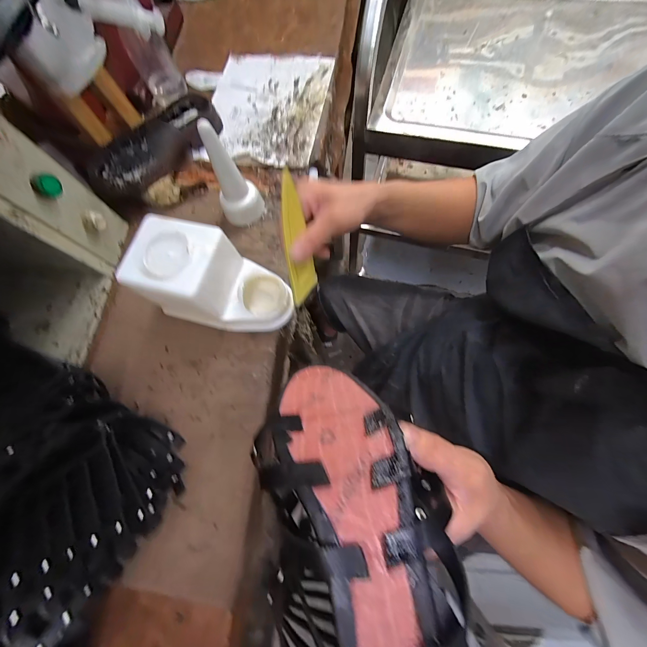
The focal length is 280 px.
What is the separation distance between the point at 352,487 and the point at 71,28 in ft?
2.09

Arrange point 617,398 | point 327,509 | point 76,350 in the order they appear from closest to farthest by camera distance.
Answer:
point 327,509, point 617,398, point 76,350

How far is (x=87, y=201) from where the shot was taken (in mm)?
413

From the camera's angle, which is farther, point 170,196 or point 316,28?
point 316,28

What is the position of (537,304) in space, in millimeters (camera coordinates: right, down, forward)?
(191, -17, 247)

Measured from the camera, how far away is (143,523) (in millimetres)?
265

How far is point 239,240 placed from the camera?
47.5cm

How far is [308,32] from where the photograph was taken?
24.79 inches

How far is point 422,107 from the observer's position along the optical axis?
480 millimetres

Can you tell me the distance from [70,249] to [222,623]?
522mm

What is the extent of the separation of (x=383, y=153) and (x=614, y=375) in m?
0.49

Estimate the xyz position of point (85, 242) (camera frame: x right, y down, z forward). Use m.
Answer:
(-0.360, -0.122, 0.419)

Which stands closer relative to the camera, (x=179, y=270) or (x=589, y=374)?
(x=589, y=374)

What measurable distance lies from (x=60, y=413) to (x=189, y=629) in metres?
0.29

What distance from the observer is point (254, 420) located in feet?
1.27

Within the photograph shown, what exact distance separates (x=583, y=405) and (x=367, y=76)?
0.51m

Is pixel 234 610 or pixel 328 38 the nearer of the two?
pixel 234 610

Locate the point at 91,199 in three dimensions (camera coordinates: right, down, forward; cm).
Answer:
(-35.4, -19.0, 42.4)

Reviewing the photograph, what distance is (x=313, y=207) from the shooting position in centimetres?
27.5

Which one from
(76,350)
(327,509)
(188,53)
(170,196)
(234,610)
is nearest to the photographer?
(327,509)

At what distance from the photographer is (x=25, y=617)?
250mm

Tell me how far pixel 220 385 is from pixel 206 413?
0.141 feet

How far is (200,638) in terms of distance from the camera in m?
0.32
